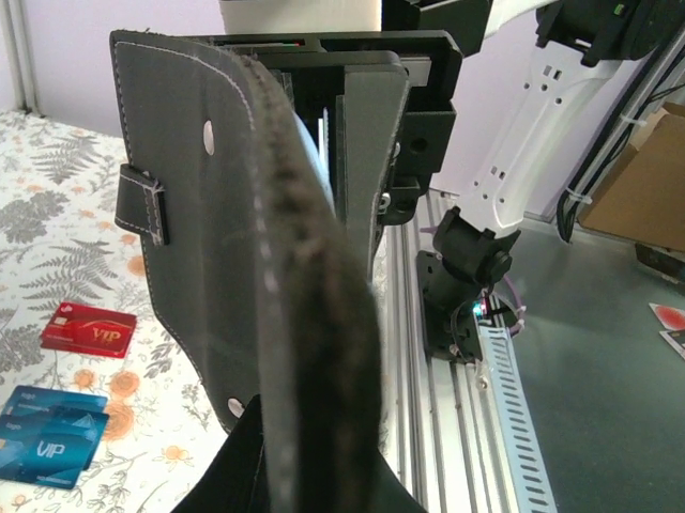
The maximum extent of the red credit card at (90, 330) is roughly 87mm.
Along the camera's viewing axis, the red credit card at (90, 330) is 495mm out.
